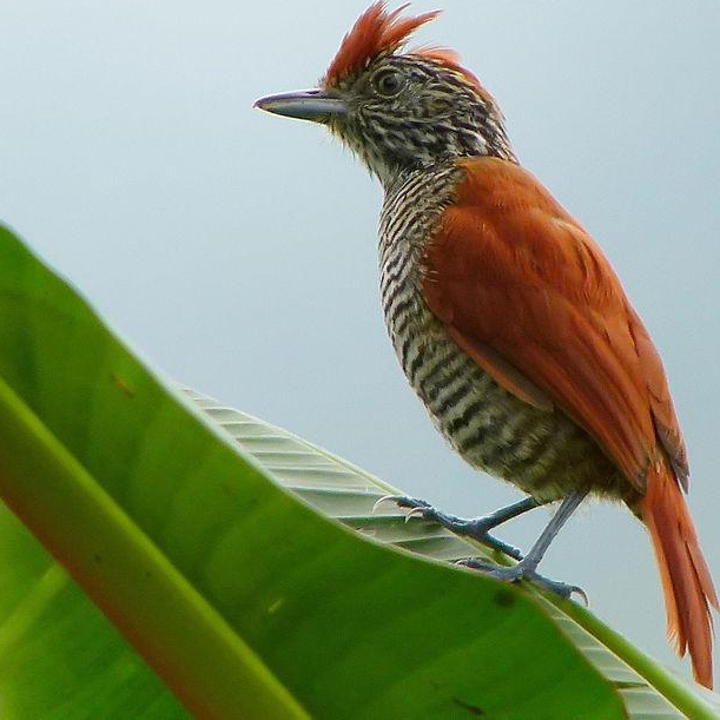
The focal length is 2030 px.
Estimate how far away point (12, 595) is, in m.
0.29
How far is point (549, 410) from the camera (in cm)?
41.8
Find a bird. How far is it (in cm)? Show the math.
Pixel: (509, 316)
Opposite edges: (354, 24), (712, 684)
Apparent size = √((712 - 354)² + (684 - 24)²) = 751 px
Real size ≈ 16.0 cm
Depth = focal length · real size / apparent size = 2030 · 16.0 / 751 = 43.2 cm
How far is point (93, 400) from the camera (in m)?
0.28
